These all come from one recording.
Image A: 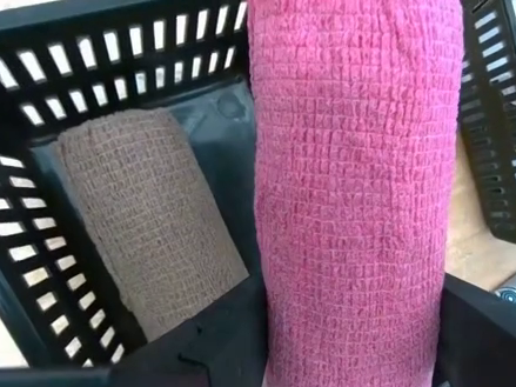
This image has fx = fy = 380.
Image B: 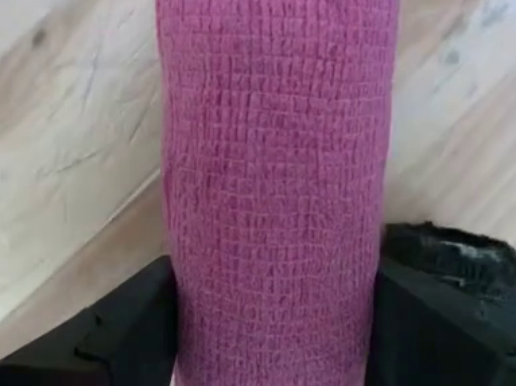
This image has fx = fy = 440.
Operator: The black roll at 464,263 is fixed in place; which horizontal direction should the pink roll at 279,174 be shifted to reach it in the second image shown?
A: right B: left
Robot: A
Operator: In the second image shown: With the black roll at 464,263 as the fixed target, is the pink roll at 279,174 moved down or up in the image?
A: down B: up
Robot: A
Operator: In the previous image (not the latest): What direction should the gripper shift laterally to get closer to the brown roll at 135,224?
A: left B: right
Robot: A
